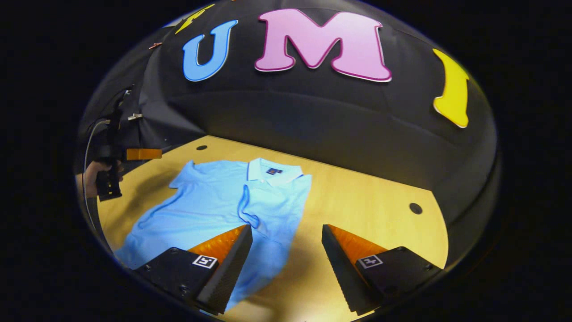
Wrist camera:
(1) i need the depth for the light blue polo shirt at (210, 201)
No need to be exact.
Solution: about 300mm
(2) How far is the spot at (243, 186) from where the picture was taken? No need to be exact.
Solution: about 363mm
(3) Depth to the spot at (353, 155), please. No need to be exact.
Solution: about 425mm
